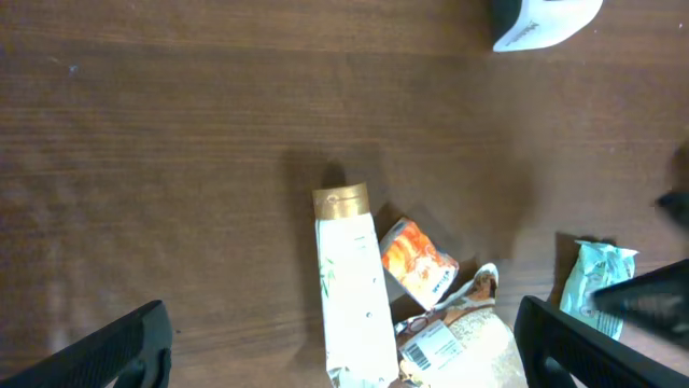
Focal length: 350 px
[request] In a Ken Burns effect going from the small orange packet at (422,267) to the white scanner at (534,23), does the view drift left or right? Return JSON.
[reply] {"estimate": "right"}
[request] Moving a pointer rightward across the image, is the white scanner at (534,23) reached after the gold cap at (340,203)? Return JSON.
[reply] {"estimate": "yes"}
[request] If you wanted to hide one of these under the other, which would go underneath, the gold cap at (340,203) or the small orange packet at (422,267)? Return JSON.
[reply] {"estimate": "the gold cap"}
